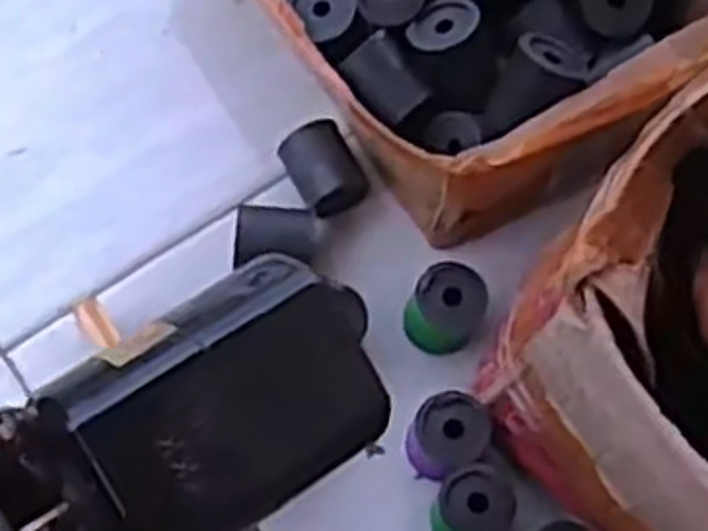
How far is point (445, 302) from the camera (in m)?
0.74
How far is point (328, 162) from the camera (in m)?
0.78
